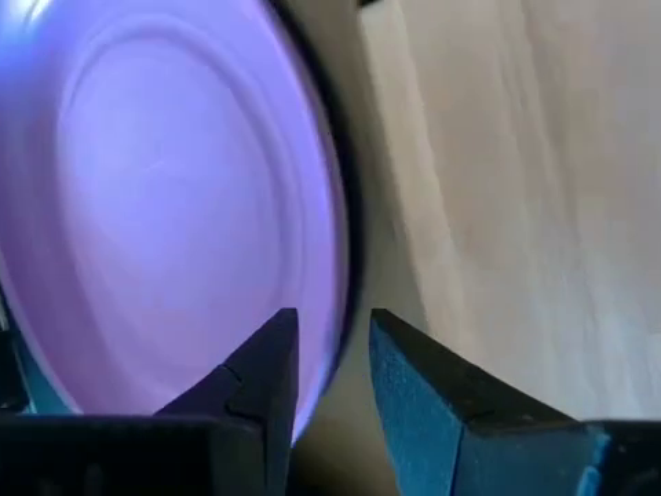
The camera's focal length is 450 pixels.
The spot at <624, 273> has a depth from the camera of 25.0 cm.
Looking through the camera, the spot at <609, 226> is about 24.9 cm away.
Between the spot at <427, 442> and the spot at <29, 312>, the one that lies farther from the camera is the spot at <29, 312>.
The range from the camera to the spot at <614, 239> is 24.8 cm.
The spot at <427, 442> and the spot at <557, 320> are 22.8 cm apart.
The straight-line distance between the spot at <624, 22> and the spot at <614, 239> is 10.8 cm.
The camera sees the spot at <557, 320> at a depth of 26.9 cm.
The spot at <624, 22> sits 22.8 cm from the camera.
